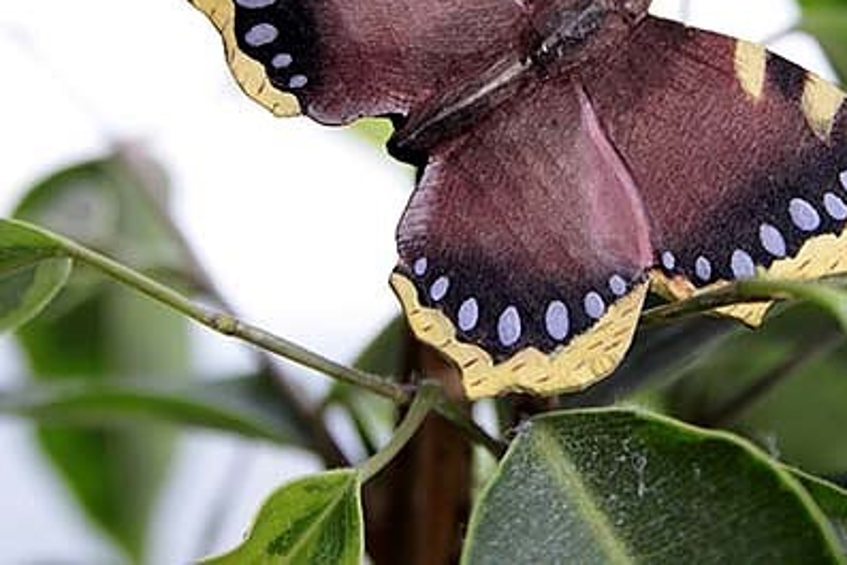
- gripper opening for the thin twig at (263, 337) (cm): 0.2
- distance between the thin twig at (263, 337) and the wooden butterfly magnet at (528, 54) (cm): 4.7
